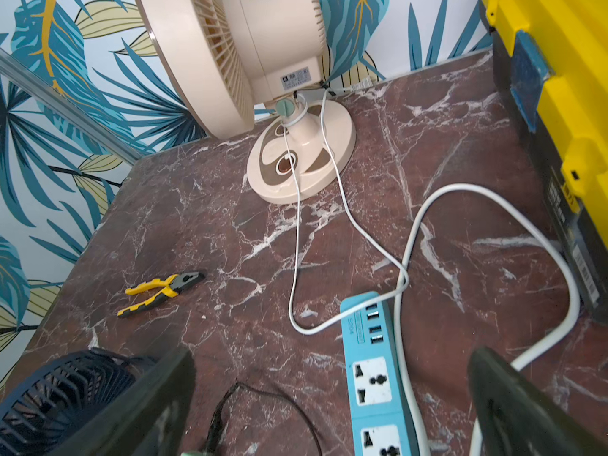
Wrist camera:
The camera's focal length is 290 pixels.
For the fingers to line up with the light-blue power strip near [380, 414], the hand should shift 4.4cm to the right.
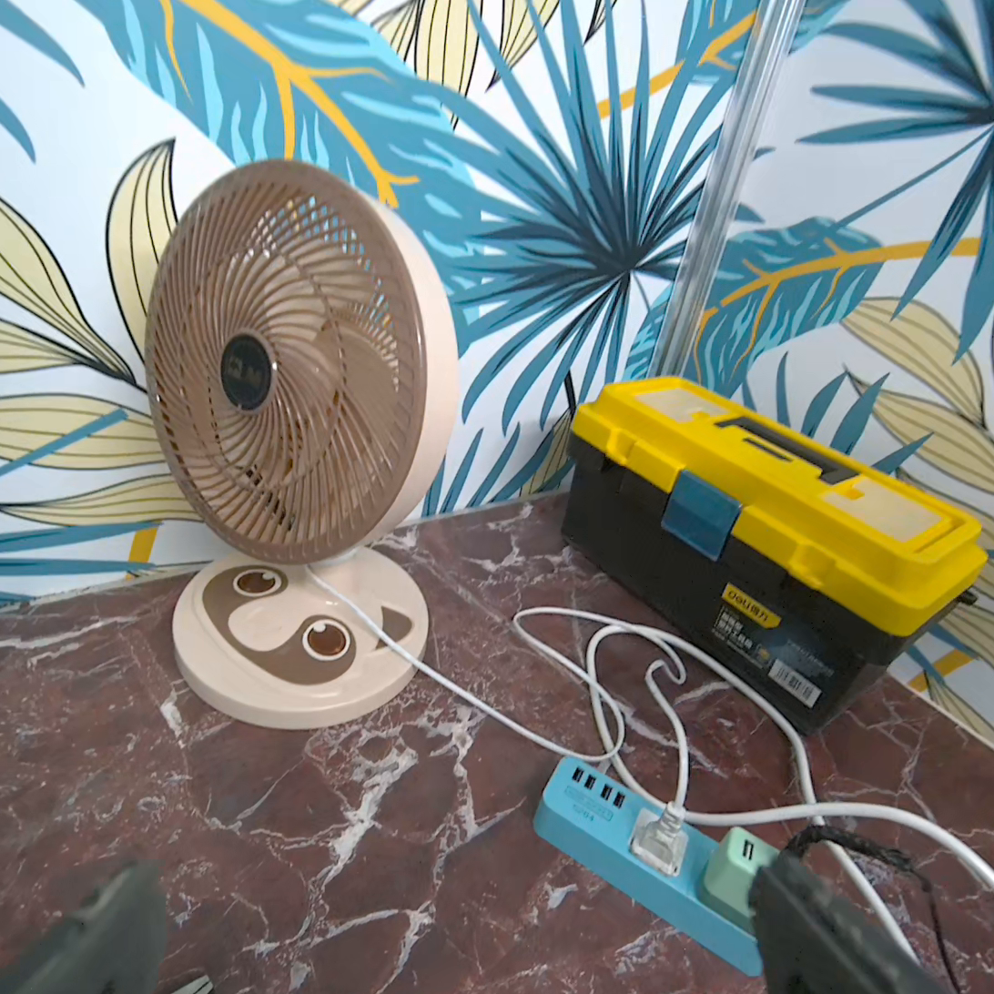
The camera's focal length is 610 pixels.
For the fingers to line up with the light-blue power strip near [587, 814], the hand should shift 8.9cm to the right.
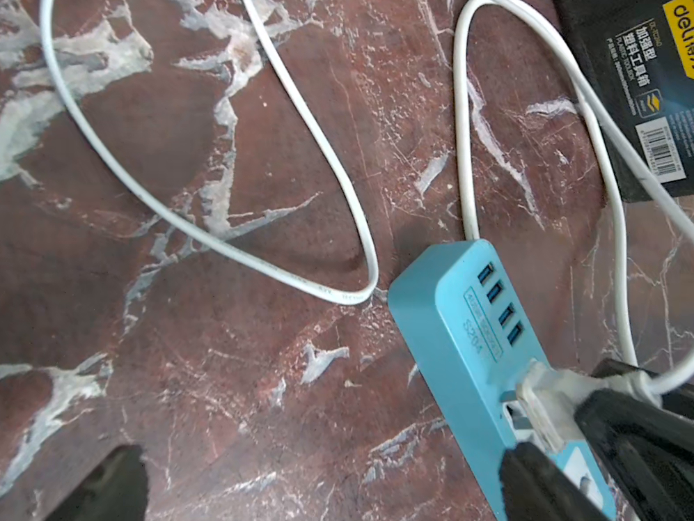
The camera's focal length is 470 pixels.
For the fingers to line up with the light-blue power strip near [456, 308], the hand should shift 5.8cm to the right.
